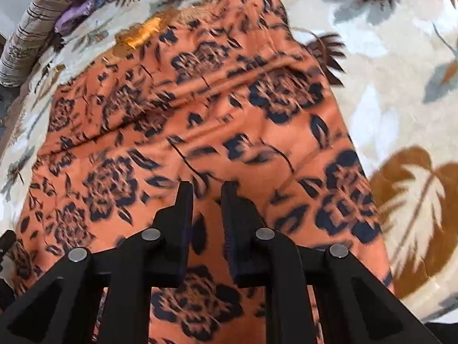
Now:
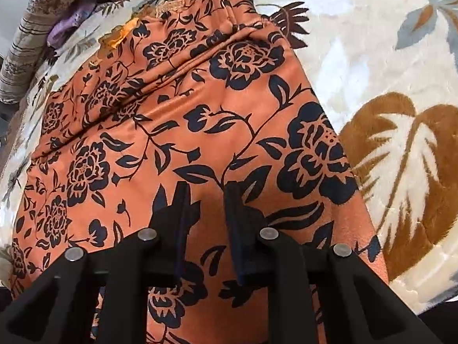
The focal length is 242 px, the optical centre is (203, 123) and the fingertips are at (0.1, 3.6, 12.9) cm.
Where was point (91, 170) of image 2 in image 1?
[117, 186]
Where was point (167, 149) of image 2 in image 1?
[205, 176]
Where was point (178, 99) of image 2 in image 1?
[216, 124]
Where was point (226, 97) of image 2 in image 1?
[266, 129]
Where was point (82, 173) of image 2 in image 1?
[106, 188]
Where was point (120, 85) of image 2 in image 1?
[147, 95]
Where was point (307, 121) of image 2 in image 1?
[343, 166]
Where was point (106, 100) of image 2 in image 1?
[129, 109]
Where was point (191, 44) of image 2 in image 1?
[226, 64]
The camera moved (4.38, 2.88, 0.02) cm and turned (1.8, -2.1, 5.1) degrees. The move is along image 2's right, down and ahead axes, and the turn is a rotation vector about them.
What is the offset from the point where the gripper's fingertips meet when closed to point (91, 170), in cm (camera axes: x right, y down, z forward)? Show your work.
In image 1: (117, 186)
Lens distortion: too large to triangulate
Depth ≈ 23.2 cm
Right of the camera ≈ -11.8 cm
Down from the camera ≈ 4.9 cm
From the fingertips = (right, down, depth) − fingertips = (-11.8, 4.9, 23.2) − (0.1, 3.6, 12.9) = (-11.9, 1.3, 10.3) cm
Between the fingers? no
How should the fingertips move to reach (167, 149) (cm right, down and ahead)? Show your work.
In image 1: (205, 176)
Lens distortion: small
Without the rotation = (205, 176) rotated by (-1.8, 2.1, -5.1) degrees = (219, 183)
Shift in x = 219 − 167 = 52 px
Pixels from centre = 219 − 203 = 16 px
Depth = (focal length × move right − pixels from centre × move ahead) ÷ shift = (242 × 4.38 − 16 × 0.02) ÷ 52 = (1059.96 − 0.32) ÷ 52 = 1059.64 ÷ 52 = 20.4 cm
Right of the camera = (x − centre x) × depth ÷ focal length = (167 − 203) × 20.4 ÷ 242 = -3.0 cm
Down from the camera = (y − centre y) × depth ÷ focal length = (149 − 123) × 20.4 ÷ 242 = 2.2 cm
From the fingertips = (right, down, depth) − fingertips = (-3.0, 2.2, 20.4) − (0.1, 3.6, 12.9) = (-3.1, -1.4, 7.5) cm
Between the fingers? no
